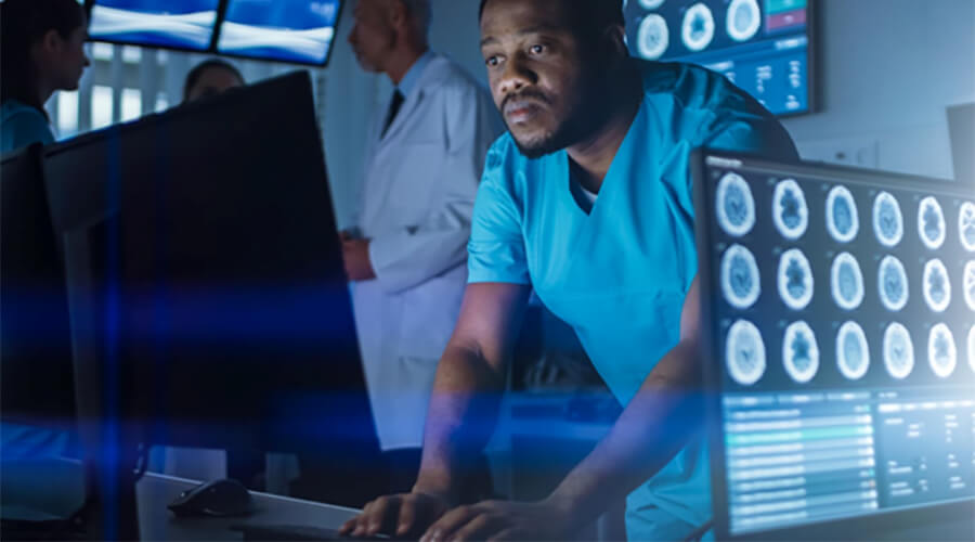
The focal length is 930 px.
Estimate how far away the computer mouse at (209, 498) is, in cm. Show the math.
Endpoints: (167, 506), (252, 505)
Physical size ≈ 9.4 cm
Size in the image = √((252 − 167)² + (506 − 505)²) = 85 px
Depth = focal length × physical size ÷ size in the image = 930 × 9.4 ÷ 85 = 102.8 cm
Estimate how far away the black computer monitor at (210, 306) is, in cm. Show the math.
Endpoints: (59, 144), (129, 539)
Physical size ≈ 31.9 cm
Size in the image = √((129 − 59)² + (539 − 144)²) = 401 px
Depth = focal length × physical size ÷ size in the image = 930 × 31.9 ÷ 401 = 74.0 cm
